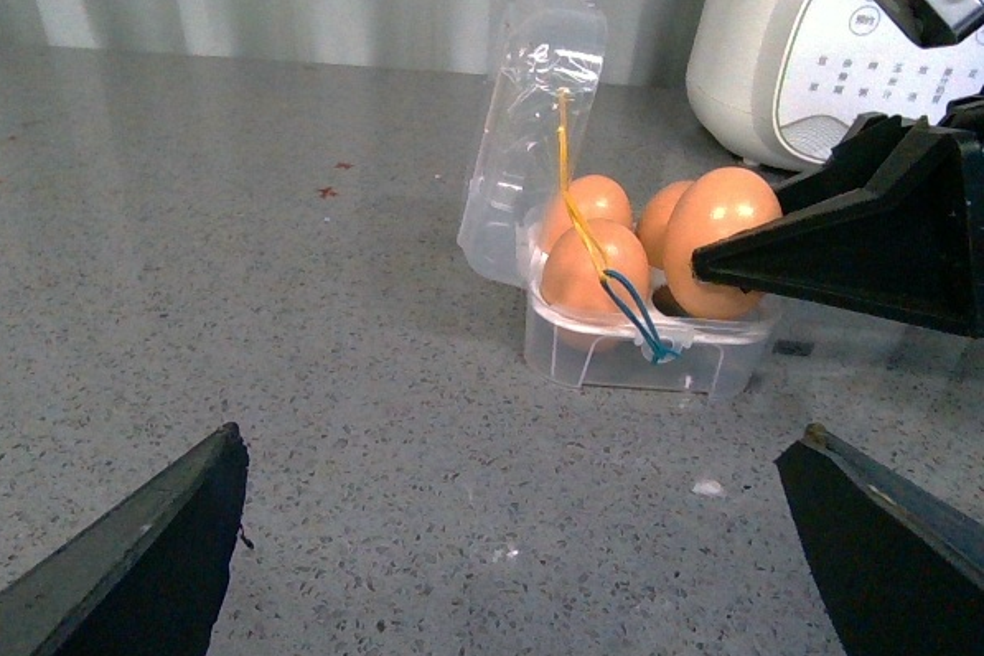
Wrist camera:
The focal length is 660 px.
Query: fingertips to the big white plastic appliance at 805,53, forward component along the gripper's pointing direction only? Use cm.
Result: 36.4 cm more.
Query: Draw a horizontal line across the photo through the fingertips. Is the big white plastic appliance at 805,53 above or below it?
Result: In the photo, the big white plastic appliance at 805,53 is above the fingertips.
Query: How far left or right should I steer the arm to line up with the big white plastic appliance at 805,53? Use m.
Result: Approximately 0.215 m to the right.
